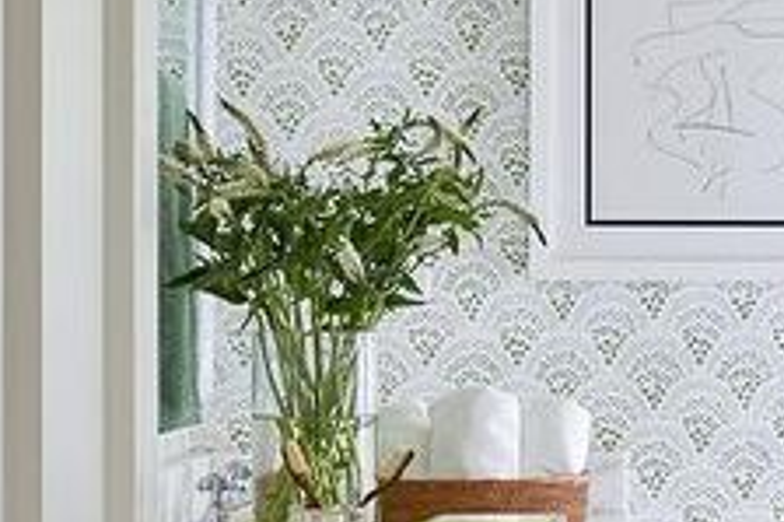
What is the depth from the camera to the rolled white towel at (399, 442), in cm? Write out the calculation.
Edges: (393, 401), (393, 473)
Physical size parallel to the image plane ≈ 8.3 cm
Size in pixels = 473 − 401 = 72 px
Focal length ≈ 2710 px
Depth = focal length × physical size / size in pixels = 2710 × 8.3 / 72 = 312.4 cm
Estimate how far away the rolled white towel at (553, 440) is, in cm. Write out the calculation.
Edges: (557, 394), (557, 476)
Physical size parallel to the image plane ≈ 9.6 cm
Size in pixels = 476 − 394 = 82 px
Depth = focal length × physical size / size in pixels = 2710 × 9.6 / 82 = 317.3 cm
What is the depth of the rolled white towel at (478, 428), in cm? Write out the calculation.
Edges: (427, 434), (521, 434)
Physical size parallel to the image plane ≈ 10.7 cm
Size in pixels = 521 − 427 = 94 px
Depth = focal length × physical size / size in pixels = 2710 × 10.7 / 94 = 308.5 cm
